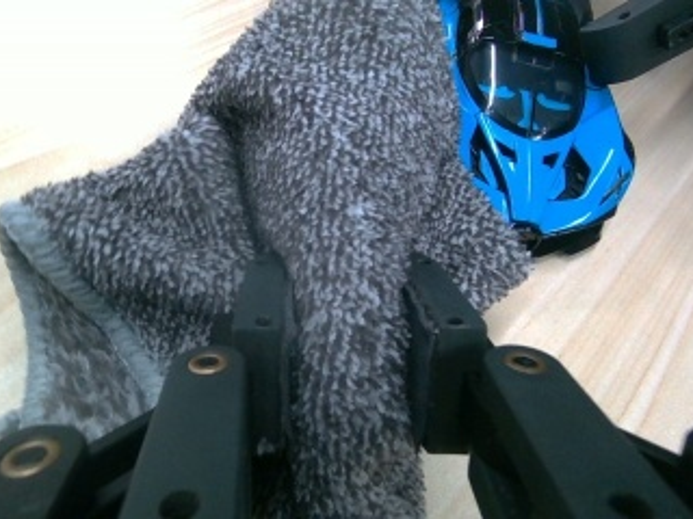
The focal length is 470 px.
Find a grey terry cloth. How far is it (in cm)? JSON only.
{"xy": [302, 167], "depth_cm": 8.8}
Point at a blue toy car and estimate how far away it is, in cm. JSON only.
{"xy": [548, 156], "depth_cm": 15.3}
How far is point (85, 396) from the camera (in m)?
0.096
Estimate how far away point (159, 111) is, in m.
0.164
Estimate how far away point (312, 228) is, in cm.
8.5
